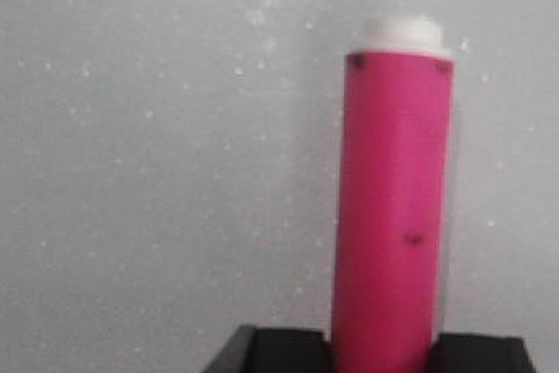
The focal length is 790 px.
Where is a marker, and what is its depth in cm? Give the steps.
Location: (399, 75)
Opposite edges: (331, 325), (433, 331)
Span in pixels = sqrt((433 - 331)**2 + (331 - 325)**2) = 102 px
True span ~ 1.4 cm
Depth = focal length * true span / span in pixels = 790 * 1.4 / 102 = 10.8 cm
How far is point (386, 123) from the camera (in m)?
0.103
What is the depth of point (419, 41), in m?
0.102
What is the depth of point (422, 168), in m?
0.104
